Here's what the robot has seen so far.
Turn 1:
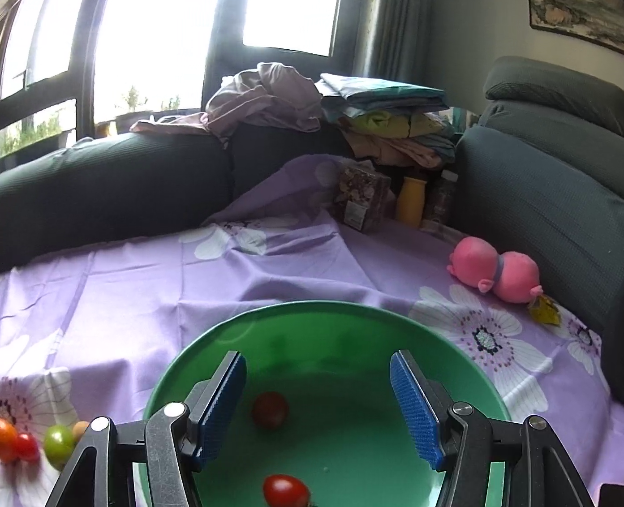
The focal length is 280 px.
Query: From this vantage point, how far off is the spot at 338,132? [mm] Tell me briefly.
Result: Somewhere near 605 mm.
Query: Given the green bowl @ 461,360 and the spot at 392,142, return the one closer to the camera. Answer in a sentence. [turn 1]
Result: I'd say the green bowl @ 461,360.
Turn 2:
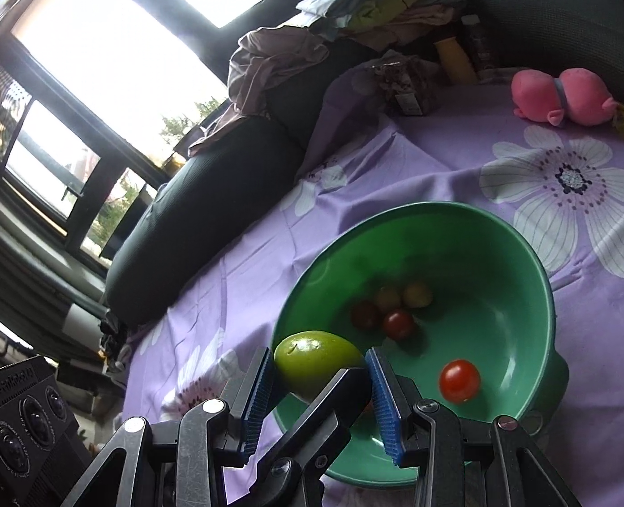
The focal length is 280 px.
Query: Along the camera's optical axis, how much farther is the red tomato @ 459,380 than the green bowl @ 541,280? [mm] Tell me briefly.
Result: Looks like 42 mm.
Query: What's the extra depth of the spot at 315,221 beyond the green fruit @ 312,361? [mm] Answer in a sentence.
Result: Depth difference is 326 mm.
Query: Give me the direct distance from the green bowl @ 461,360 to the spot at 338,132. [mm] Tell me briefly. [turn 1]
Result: Roughly 574 mm in a straight line.
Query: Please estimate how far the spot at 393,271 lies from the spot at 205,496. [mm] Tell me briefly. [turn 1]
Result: About 381 mm apart.
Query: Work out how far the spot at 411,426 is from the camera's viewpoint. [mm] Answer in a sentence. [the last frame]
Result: The spot at 411,426 sits about 66 mm away.
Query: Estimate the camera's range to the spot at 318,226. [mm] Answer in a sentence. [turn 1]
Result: I'd say 456 mm.
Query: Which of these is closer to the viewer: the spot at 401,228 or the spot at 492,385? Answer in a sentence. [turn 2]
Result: The nearer one is the spot at 492,385.
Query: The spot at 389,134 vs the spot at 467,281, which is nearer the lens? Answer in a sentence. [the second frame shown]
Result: The spot at 467,281 is closer.
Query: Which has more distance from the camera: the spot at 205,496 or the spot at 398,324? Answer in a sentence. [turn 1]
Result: The spot at 398,324 is further.
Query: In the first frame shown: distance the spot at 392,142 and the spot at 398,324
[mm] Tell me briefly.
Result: approx 534 mm
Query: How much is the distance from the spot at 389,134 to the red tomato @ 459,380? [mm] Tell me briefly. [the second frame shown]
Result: About 378 mm apart.
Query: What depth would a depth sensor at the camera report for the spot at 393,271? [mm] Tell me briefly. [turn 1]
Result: Looks like 416 mm.
